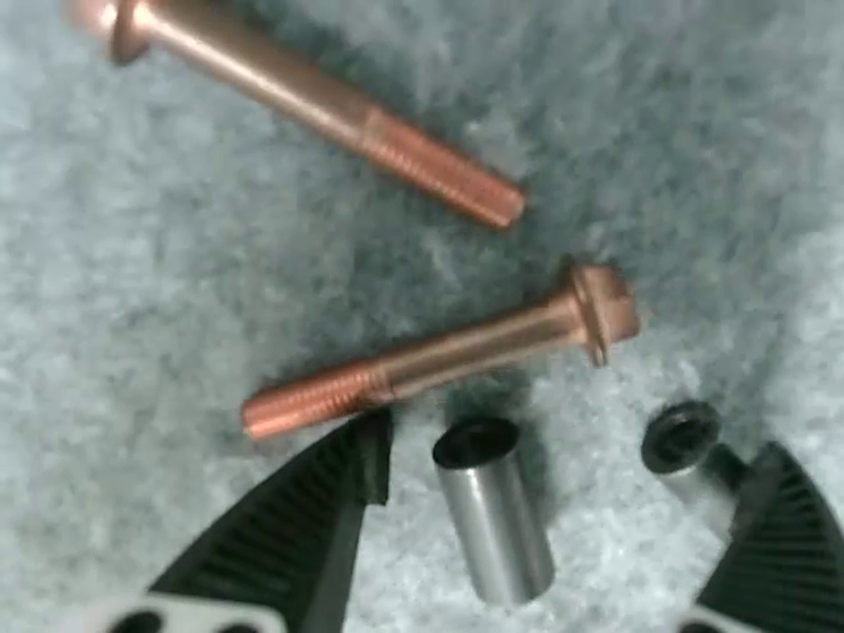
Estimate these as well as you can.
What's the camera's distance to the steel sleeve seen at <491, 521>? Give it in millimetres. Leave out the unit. 115
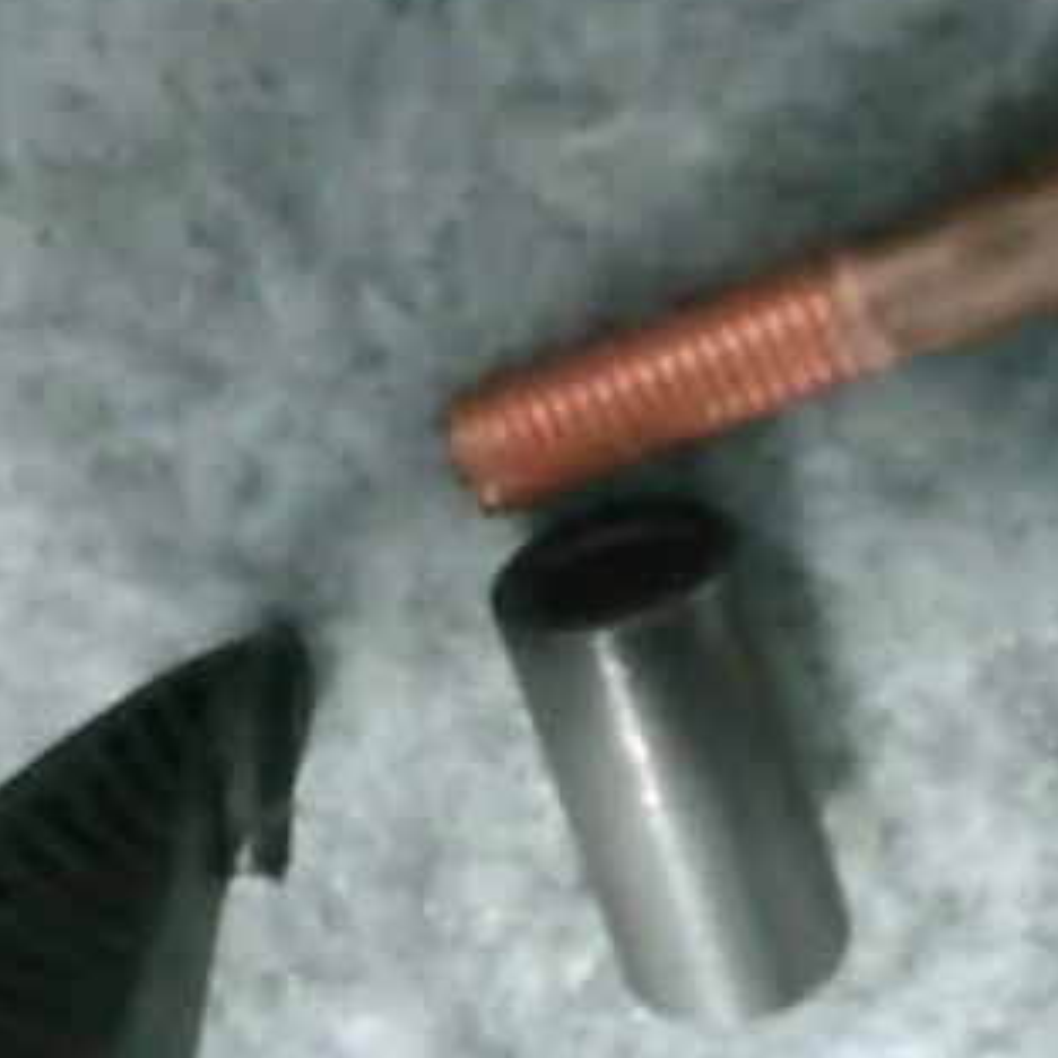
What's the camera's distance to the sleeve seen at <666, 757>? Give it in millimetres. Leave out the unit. 111
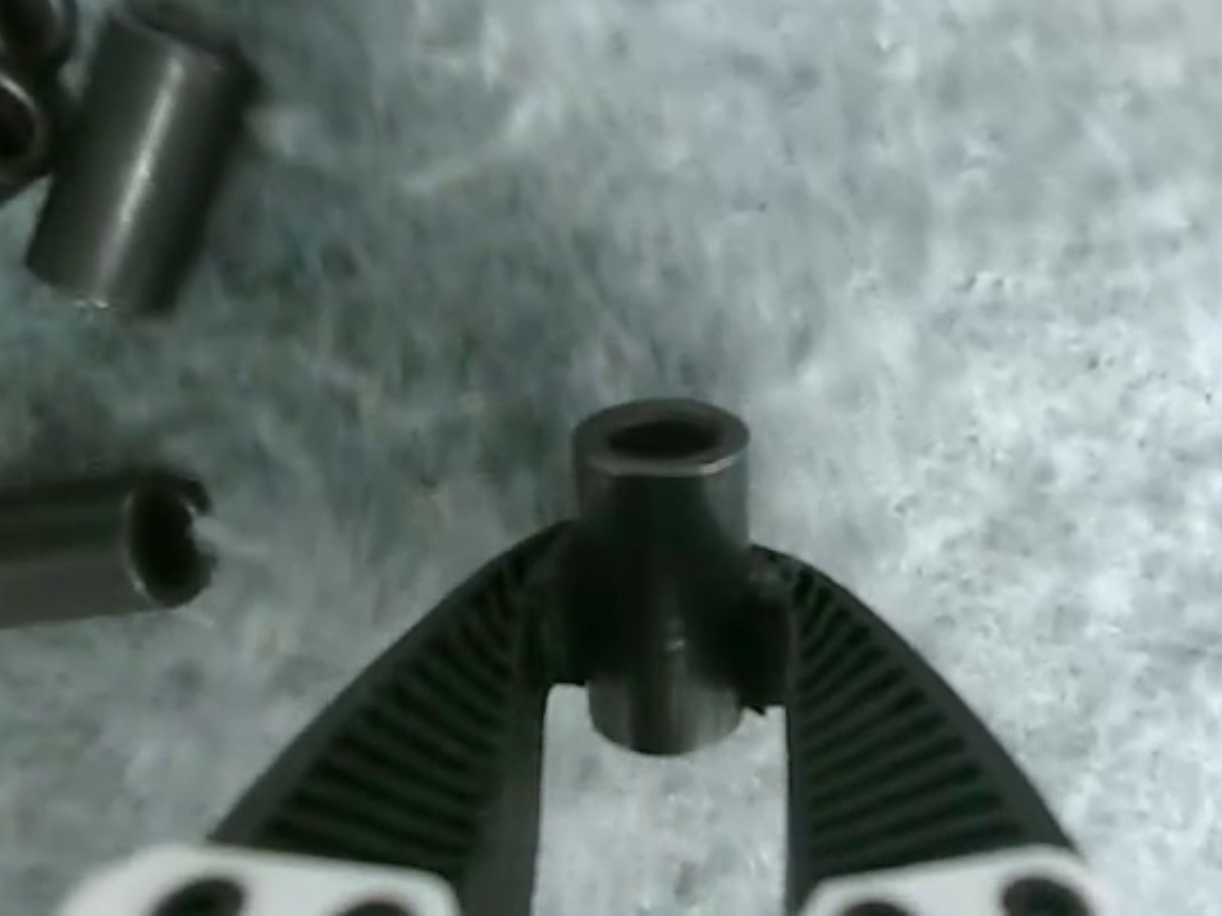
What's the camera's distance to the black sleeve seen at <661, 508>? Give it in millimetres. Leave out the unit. 105
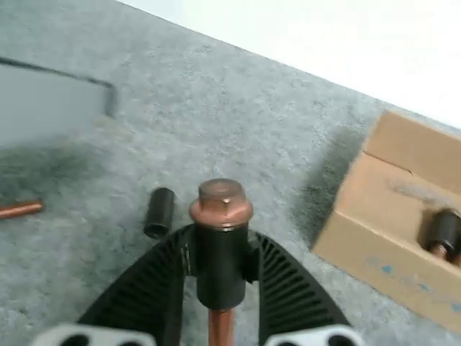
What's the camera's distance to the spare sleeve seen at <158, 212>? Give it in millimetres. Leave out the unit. 228
